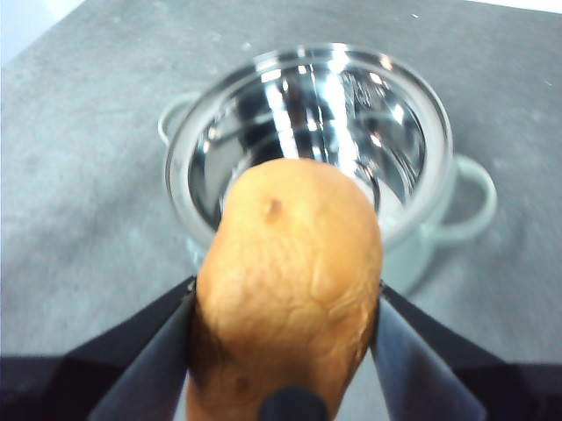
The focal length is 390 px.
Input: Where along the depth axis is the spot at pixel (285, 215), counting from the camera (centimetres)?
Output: 10.0 centimetres.
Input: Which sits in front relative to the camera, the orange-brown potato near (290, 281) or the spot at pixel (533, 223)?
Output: The orange-brown potato near (290, 281).
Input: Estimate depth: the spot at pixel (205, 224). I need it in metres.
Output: 0.322 metres.
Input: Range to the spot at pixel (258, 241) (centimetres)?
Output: 9.8 centimetres.
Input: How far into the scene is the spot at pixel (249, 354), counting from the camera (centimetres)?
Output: 9.3 centimetres.
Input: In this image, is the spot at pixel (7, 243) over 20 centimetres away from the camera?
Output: Yes.
